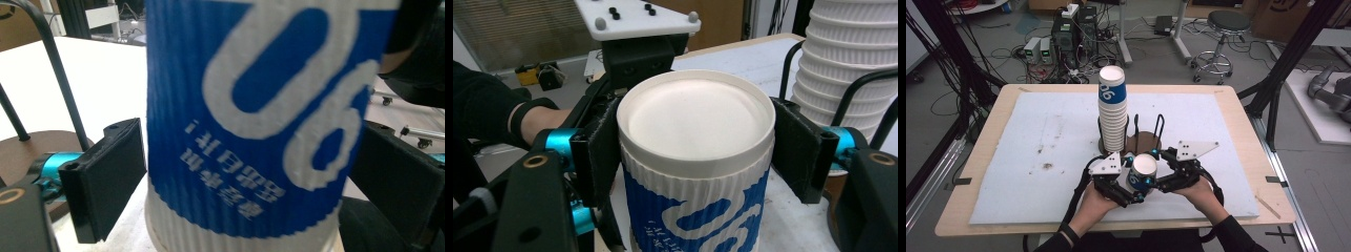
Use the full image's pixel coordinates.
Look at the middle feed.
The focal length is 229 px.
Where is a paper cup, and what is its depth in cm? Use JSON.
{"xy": [697, 115], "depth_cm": 9.4}
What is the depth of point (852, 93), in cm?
16.9
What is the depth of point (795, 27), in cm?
128.7
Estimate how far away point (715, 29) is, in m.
1.84
